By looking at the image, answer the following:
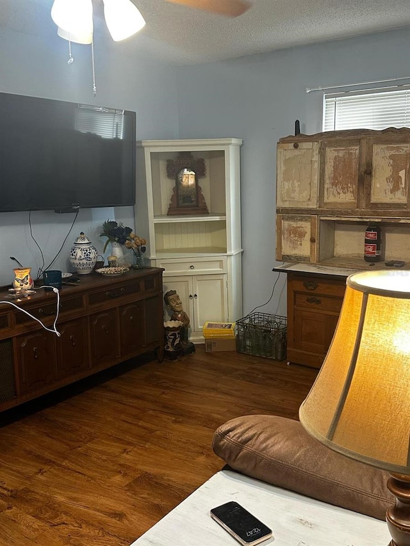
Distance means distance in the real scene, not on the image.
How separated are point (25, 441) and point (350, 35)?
3504mm

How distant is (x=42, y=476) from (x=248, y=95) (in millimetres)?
3364

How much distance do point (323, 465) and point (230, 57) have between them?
12.8 feet

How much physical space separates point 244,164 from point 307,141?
2.90 ft

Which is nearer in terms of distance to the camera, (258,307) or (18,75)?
(18,75)

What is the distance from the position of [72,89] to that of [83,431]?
2.44m

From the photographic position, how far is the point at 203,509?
1.34m

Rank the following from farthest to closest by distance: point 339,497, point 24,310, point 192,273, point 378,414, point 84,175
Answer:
point 192,273 → point 84,175 → point 24,310 → point 339,497 → point 378,414

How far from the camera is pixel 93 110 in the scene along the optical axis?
12.5 ft

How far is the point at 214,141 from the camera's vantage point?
444 centimetres

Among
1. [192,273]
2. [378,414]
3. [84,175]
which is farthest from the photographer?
[192,273]

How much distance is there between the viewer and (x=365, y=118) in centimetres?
401

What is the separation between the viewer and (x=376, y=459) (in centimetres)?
80

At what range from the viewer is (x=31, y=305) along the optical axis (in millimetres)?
3195

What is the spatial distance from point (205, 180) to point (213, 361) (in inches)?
65.3

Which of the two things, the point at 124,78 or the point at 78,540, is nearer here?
the point at 78,540

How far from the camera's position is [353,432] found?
829 millimetres

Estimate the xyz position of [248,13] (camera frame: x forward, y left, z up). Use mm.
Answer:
(3316, -271, 1604)

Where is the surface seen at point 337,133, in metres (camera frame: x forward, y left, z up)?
(3.75, -0.93, 0.98)

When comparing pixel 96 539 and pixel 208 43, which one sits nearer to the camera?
pixel 96 539

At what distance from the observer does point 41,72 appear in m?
3.72

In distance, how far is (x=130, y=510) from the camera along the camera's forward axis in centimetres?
237

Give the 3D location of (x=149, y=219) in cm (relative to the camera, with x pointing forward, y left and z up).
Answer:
(447, 46, 44)
